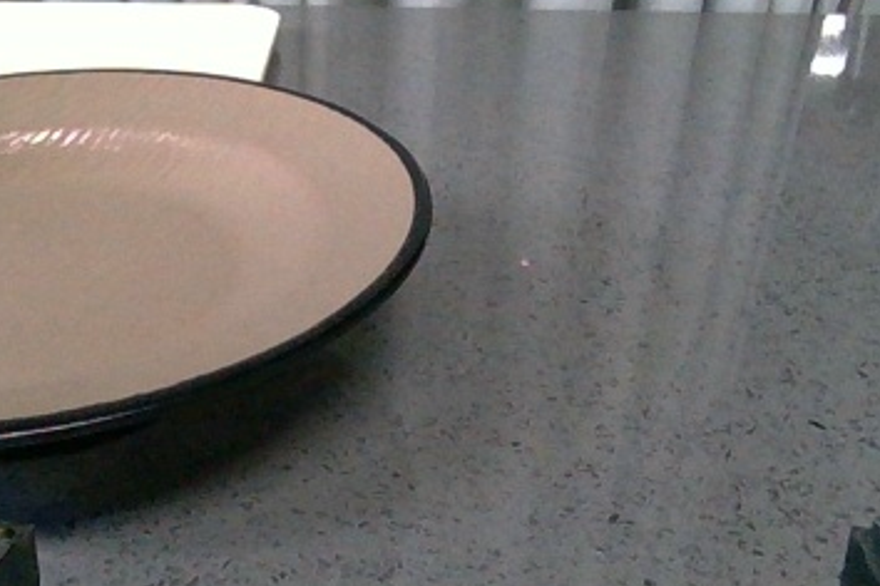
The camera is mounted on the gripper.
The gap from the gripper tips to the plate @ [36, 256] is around 23.1 cm.
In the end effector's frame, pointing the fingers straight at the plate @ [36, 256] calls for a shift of 10.2 cm to the left and 6.2 cm down.
